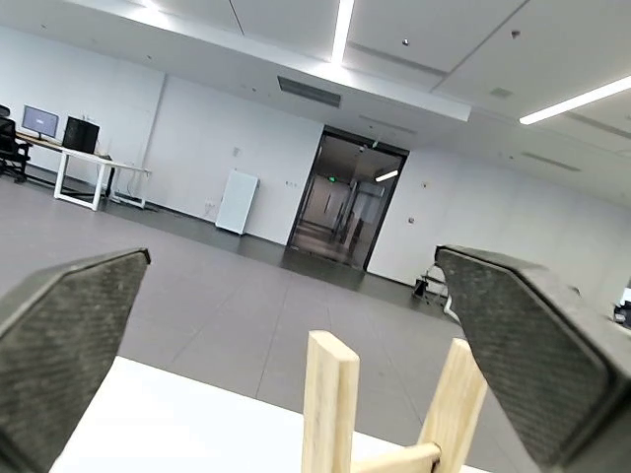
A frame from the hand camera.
Operator: From this vantage point, how far off is the spot at x=541, y=318?
1) 0.030 metres
2) 0.064 metres
3) 0.137 metres
4) 0.014 metres
Robot: 2
Operator: Figure out whether the spot at x=207, y=330 or the spot at x=536, y=270 is nearer the camera.
1) the spot at x=207, y=330
2) the spot at x=536, y=270
Robot: 2
Operator: Check whether the distance from the camera to the spot at x=354, y=359 is below 0.09 metres.
1) Yes
2) No
Robot: 2
Operator: Guess how far the spot at x=451, y=284 is from the lens.
1) 0.093 metres
2) 0.058 metres
Robot: 1
Operator: Work out how far the spot at x=81, y=293 is from the camera's viewpoint.
1) 0.045 metres
2) 0.017 metres
3) 0.073 metres
4) 0.027 metres
Robot: 3
Operator: Please tell me the depth of the spot at x=563, y=341 as seen from the camera.
1) 0.129 metres
2) 0.271 metres
3) 0.061 metres
4) 0.570 metres
Robot: 3
Operator: What is the true 3D distance from the spot at x=207, y=330 to the spot at x=541, y=318?
1) 1.962 metres
2) 0.455 metres
3) 0.219 metres
4) 0.945 metres
Robot: 1
